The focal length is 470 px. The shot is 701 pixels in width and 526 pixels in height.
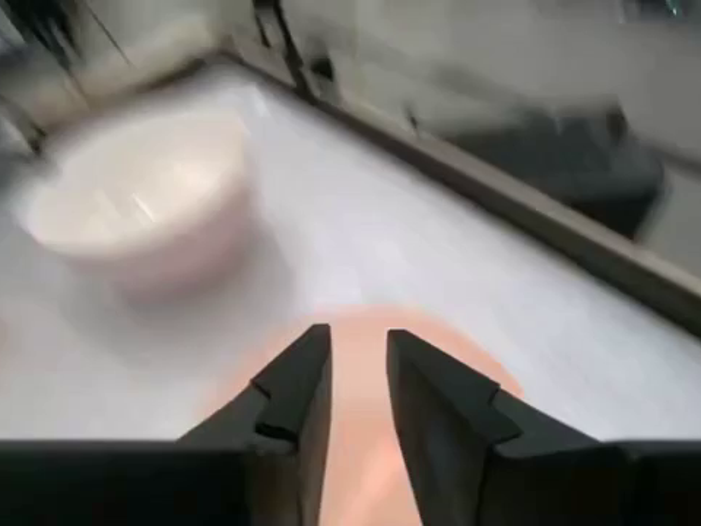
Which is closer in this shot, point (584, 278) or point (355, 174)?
point (584, 278)

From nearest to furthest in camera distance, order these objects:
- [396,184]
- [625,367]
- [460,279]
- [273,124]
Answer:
[625,367] → [460,279] → [396,184] → [273,124]

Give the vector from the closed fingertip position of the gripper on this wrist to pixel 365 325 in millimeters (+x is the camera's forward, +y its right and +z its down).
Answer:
(231, 9, 25)

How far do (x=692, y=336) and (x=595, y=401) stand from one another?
0.254 feet

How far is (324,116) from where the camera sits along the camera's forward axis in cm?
55.5

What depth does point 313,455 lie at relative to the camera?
0.076m

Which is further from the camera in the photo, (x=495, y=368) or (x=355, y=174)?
(x=355, y=174)

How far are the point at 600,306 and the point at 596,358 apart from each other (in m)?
0.042

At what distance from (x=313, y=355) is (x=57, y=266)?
1.454 feet

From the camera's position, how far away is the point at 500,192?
1.326 feet

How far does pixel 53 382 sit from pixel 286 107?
402 mm

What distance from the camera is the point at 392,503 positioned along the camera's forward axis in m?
0.258

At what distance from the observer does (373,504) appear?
0.849ft

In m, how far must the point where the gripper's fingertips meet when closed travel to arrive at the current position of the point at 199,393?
0.246

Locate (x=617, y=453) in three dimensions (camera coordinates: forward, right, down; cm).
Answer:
(4.2, 2.3, 1.6)

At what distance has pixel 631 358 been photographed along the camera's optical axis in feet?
0.975

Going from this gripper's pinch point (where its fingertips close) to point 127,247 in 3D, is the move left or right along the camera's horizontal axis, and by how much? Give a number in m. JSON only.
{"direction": "left", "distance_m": 0.148}

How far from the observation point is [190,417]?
0.308 meters

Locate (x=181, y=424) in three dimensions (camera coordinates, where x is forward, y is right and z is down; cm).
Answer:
(30.5, -11.2, 10.7)

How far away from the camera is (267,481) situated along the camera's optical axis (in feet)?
0.135

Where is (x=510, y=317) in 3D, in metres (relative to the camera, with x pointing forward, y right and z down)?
(0.330, 0.108, 0.037)

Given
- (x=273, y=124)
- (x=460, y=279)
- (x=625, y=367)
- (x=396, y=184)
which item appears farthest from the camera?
(x=273, y=124)

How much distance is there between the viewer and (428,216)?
41.1 cm

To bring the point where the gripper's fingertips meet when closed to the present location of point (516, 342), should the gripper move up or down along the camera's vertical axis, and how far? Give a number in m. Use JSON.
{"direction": "down", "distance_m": 0.033}

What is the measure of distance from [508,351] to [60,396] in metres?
0.319

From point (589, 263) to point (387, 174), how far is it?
0.641ft

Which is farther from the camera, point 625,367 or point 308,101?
point 308,101
